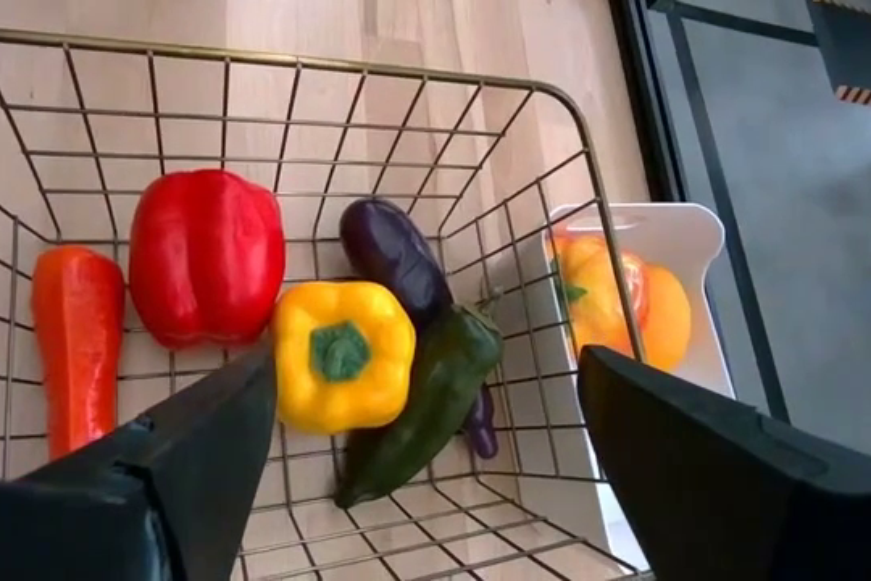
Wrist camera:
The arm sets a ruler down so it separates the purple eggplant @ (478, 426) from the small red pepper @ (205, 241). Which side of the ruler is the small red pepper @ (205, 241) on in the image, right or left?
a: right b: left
b
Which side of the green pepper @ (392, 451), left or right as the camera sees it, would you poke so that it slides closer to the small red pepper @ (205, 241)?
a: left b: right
b
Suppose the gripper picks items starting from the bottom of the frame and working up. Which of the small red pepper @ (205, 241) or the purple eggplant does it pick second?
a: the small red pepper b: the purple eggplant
a
